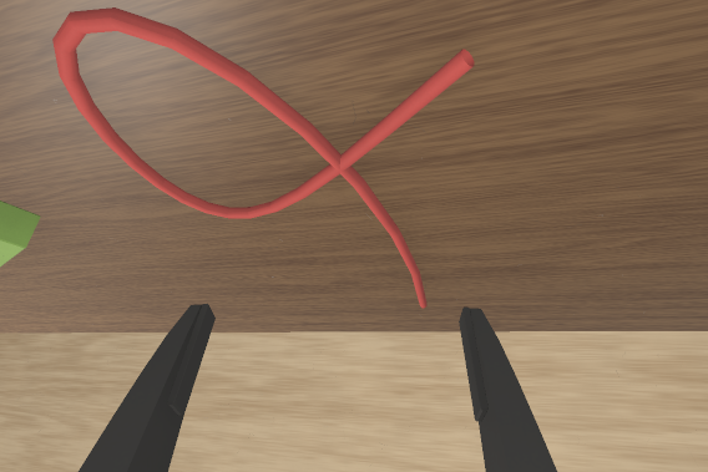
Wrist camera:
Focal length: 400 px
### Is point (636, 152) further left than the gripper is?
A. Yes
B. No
B

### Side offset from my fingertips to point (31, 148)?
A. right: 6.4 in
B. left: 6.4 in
B

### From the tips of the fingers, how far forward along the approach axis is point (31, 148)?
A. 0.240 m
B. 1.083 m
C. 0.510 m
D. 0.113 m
D

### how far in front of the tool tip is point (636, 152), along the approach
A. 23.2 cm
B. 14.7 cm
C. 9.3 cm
C

